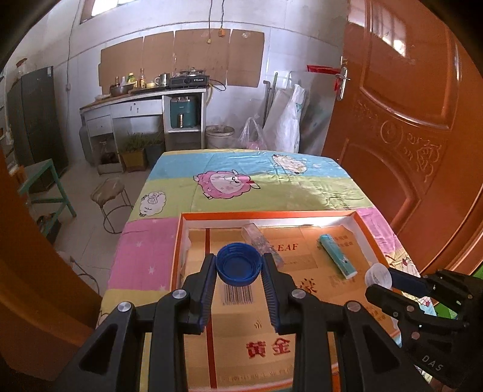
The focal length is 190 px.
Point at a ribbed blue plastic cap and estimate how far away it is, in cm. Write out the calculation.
Position in the image: (238, 261)
Endpoints: (238, 242), (238, 286)
Size in pixels = 286 - 242 = 44 px
Physical size: about 2.9 cm
Distance = focal length * physical size / size in pixels = 190 * 2.9 / 44 = 12.5 cm
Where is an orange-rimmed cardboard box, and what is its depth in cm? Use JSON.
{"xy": [238, 351], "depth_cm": 15.2}
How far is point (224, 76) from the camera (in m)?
1.50
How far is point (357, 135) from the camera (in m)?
0.67
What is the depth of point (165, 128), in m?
1.38
